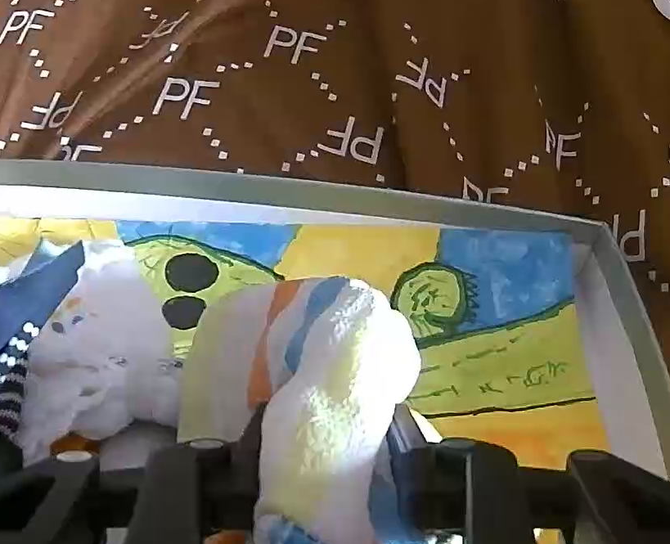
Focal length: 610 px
- At what distance from the camera does the striped sock at (323, 382) appear? (in cm) Answer in a sentence.
- As far as I can tell, the striped sock at (323, 382) is 11.8 cm from the camera.
- Could you estimate how far the brown bedcover at (405, 96) is from the camera? (in cm) Answer in a sentence.
- The z-distance from the camera to the brown bedcover at (405, 96) is 31.2 cm.
- Less than 40 cm from the camera: is that where the box at (635, 324) is?
- Yes.
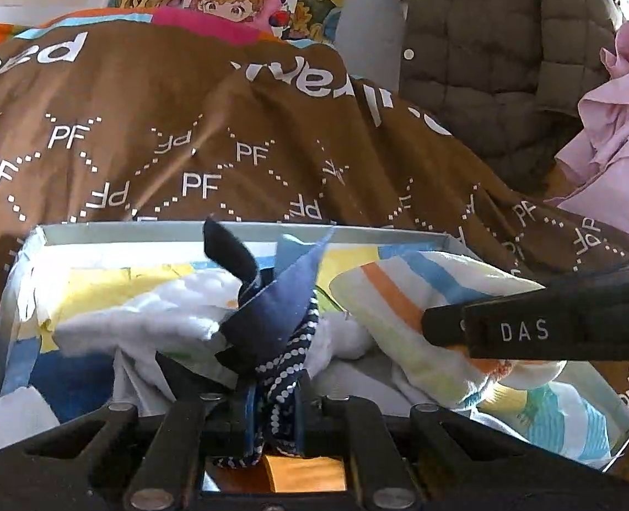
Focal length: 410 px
- At what distance from the camera does the navy cloth at (280, 309) appear? (in cm) Answer in a sentence.
- As far as I can tell, the navy cloth at (280, 309) is 13.5 cm from the camera.
- Could you estimate how far the surface at (128, 171) is from the camera? (in cm) Answer in a sentence.
- The z-distance from the camera to the surface at (128, 171) is 30.2 cm.
- Less than 51 cm from the camera: is that where the surface at (9, 202) is?
- Yes.
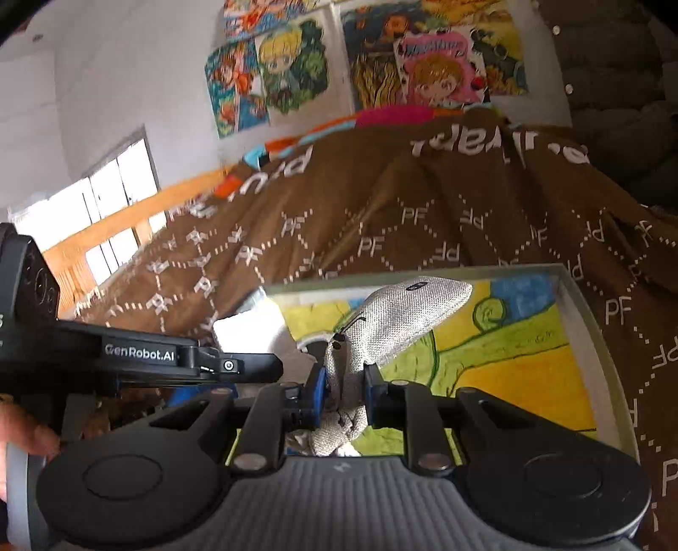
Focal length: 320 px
- At what distance from the camera does the grey woven fabric pouch at (398, 315) appear? (in cm) Answer in a sentence.
- As far as I can tell, the grey woven fabric pouch at (398, 315) is 14.9 cm from the camera.
- Could you estimate how far the shallow cartoon-printed tray at (591, 339) is from the camera? (in cm) Answer in a sentence.
- The z-distance from the camera to the shallow cartoon-printed tray at (591, 339) is 18.8 cm.
- Less than 9.5 cm from the camera: is that where the surface at (531, 389) is?
- No.
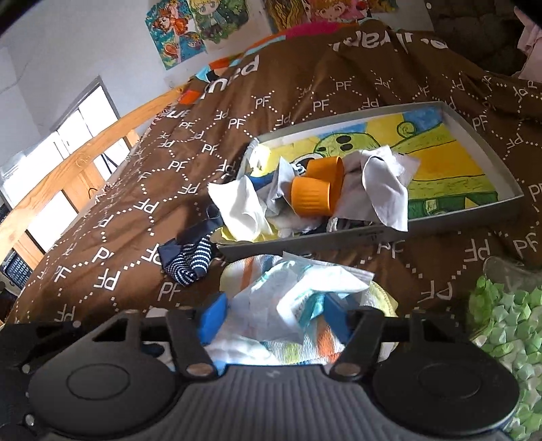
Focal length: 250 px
- At what distance from the camera does the wooden bed rail at (68, 159) appear? (in cm) Answer in a sentence.
- As far as I can tell, the wooden bed rail at (68, 159) is 42.5 cm from the camera.
- Could you estimate how far the navy striped sock at (190, 258) is from the camera? (in cm) Answer in a sentence.
- The z-distance from the camera to the navy striped sock at (190, 258) is 27.7 cm.
- Less than 20 cm from the camera: is that where the brown blanket at (136, 210) is?
- No.
